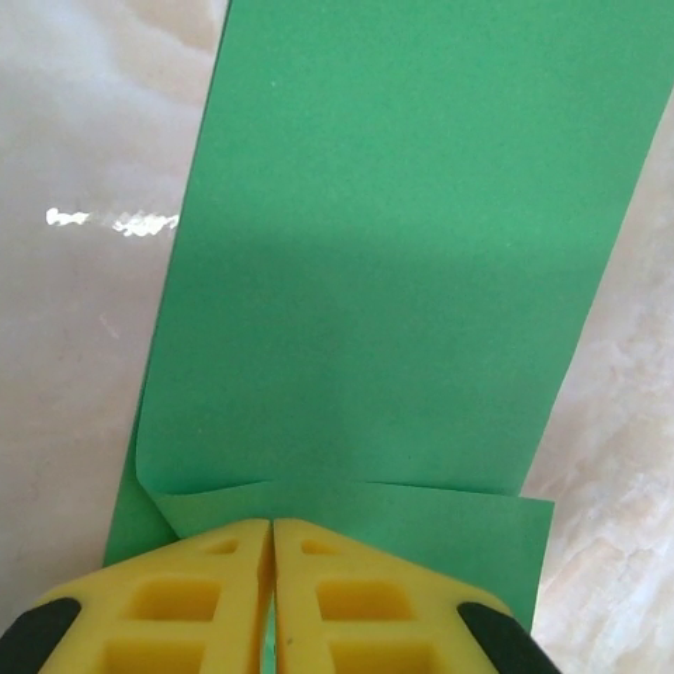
to reach the paper at (385,281) do the jaws go right?
Yep.

In this picture, how far from the camera is the paper at (385,281), in mm? Leave out the unit.
92

To center the gripper's aim on the paper at (385,281), which vertical direction in the camera picture?
up

